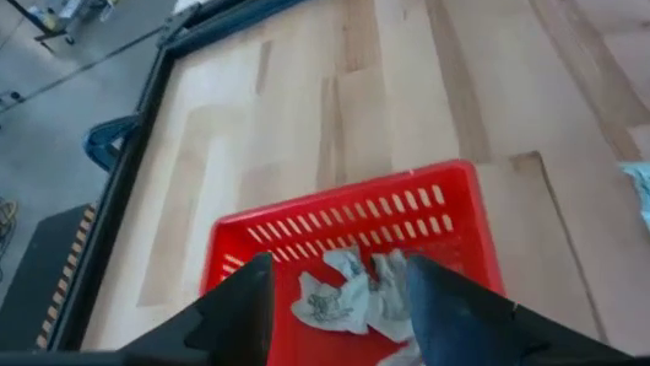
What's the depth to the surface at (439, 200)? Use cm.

21.2 centimeters from the camera.

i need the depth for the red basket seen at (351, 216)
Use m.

0.225 meters from the camera.

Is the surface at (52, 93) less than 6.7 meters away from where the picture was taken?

Yes

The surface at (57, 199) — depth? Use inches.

Depth: 85.7 inches.

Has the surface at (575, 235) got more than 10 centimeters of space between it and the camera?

Yes

